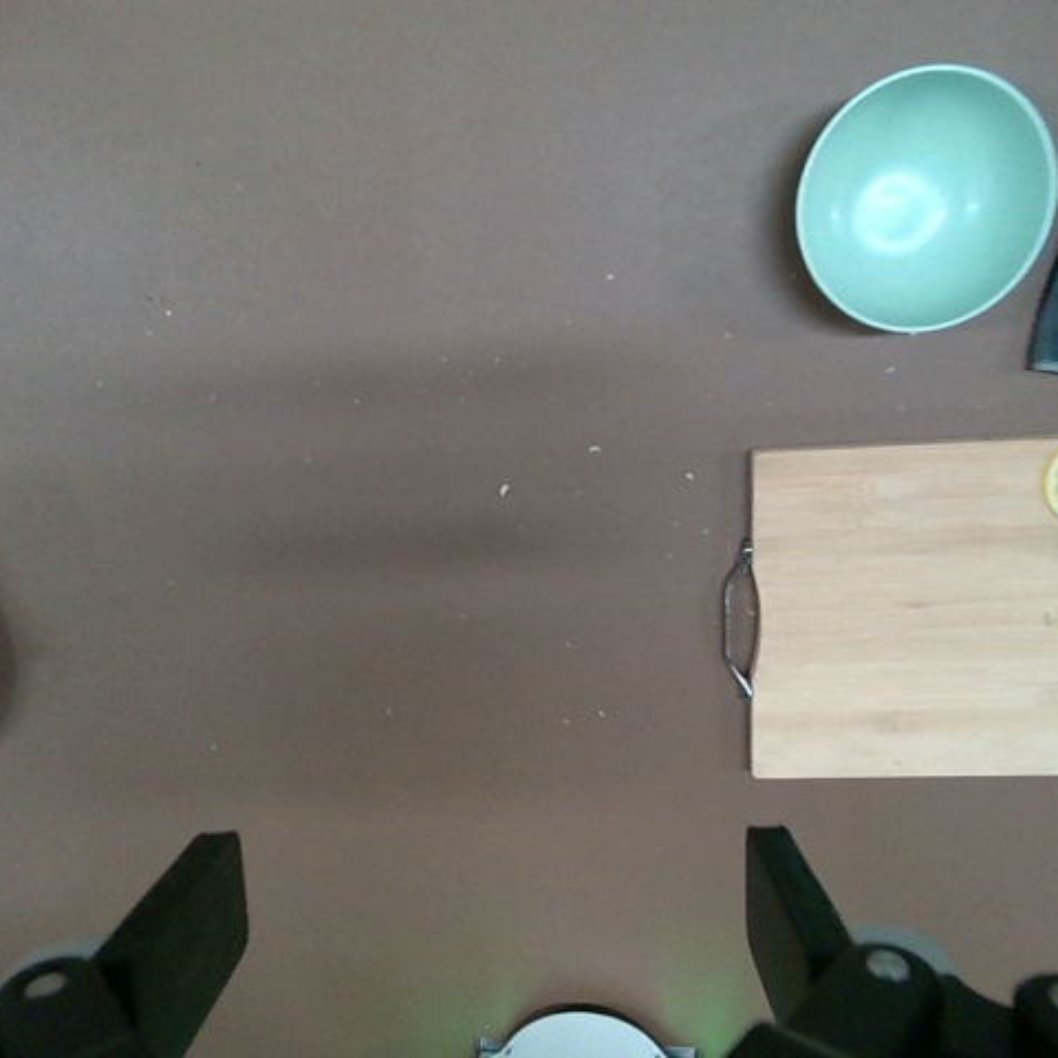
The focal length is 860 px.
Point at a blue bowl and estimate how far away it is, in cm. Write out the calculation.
Pixel: (929, 188)
Edges: (840, 111), (1014, 286)
Apparent size = √((1014 − 840)² + (286 − 111)²) = 247 px
Real size ≈ 13.3 cm
Distance from the camera = focal length × real size / apparent size = 860 × 13.3 / 247 = 46.3 cm
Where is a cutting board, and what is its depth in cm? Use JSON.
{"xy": [942, 622], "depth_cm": 55.8}
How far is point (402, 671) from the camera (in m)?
0.615
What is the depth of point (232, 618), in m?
0.613
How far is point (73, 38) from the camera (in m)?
0.505
